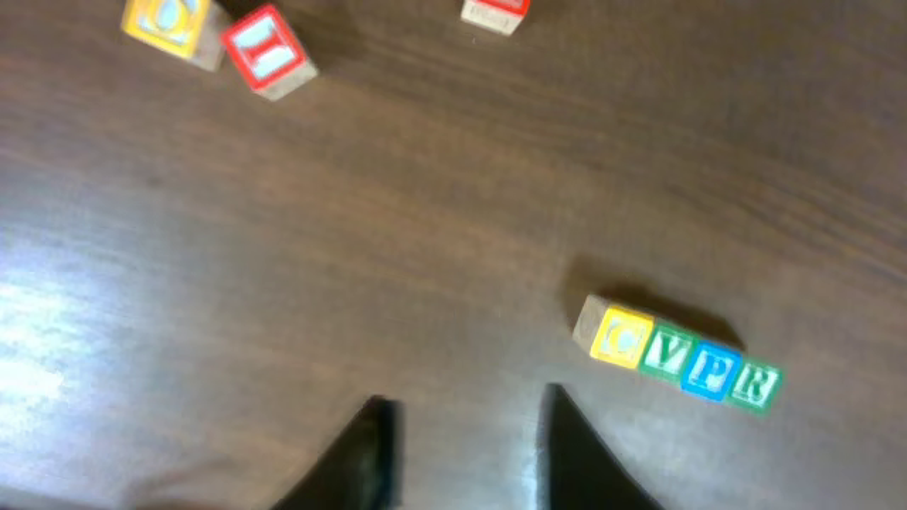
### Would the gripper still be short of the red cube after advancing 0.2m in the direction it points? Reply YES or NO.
NO

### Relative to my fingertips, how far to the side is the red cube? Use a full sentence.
The lateral offset of the red cube from the gripper fingertips is 0.086m left.

